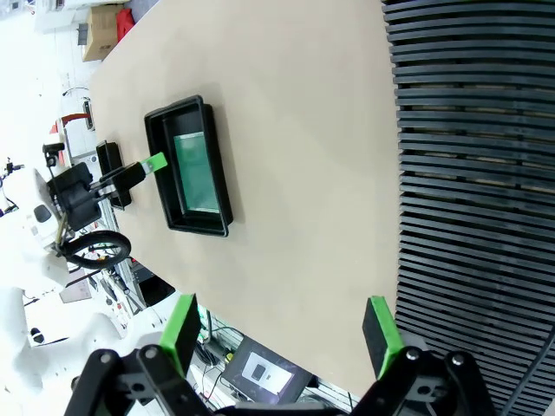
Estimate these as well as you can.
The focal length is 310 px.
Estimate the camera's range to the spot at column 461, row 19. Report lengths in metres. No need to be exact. Roughly 0.14 m from the viewpoint.
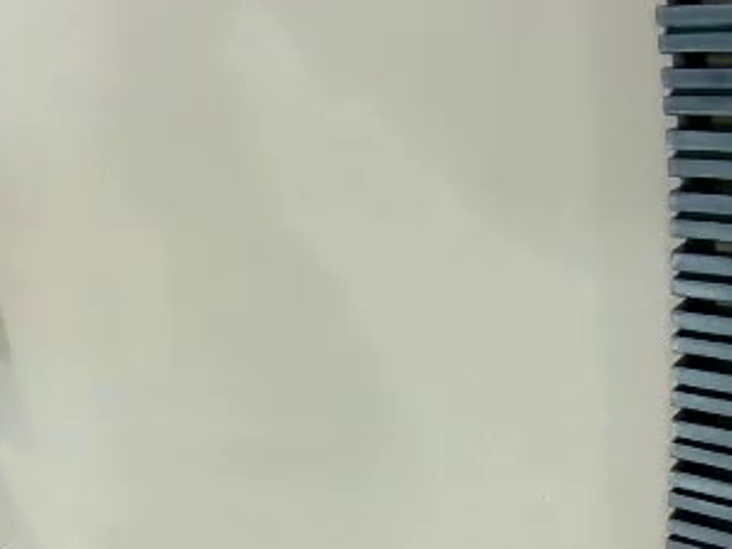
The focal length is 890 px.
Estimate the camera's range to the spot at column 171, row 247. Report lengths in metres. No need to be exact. Roughly 0.41 m from the viewpoint.
